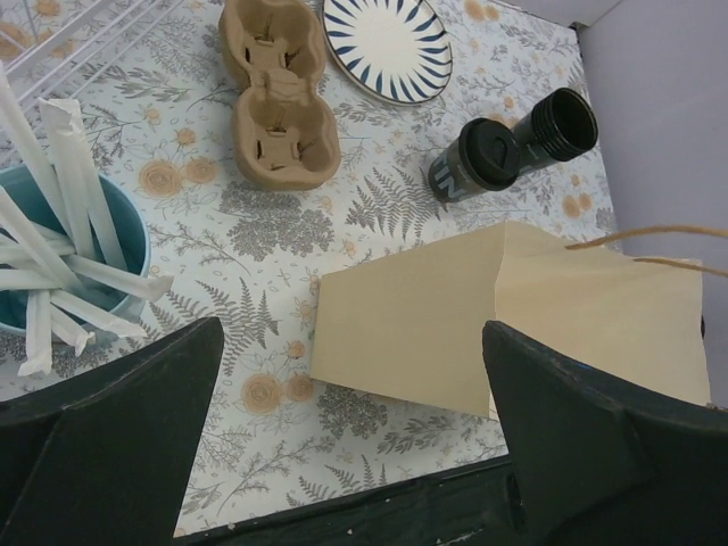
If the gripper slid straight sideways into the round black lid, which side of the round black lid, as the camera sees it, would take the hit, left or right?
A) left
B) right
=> A
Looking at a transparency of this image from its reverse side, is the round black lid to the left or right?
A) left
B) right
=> A
